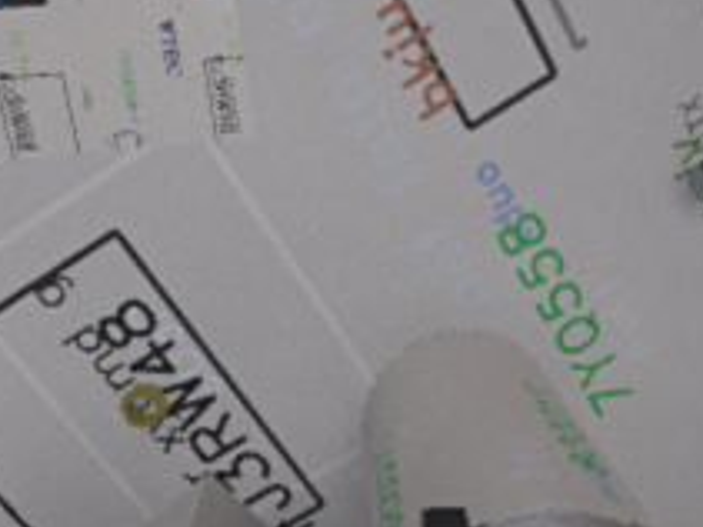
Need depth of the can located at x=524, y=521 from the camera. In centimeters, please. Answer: 13.3 centimeters
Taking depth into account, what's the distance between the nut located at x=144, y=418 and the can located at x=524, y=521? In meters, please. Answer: 0.154 meters
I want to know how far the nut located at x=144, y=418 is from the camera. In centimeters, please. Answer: 24.9 centimeters
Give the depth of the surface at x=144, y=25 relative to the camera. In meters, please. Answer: 0.228 meters
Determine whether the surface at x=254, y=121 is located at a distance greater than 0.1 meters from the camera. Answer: yes
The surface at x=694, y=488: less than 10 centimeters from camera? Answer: no
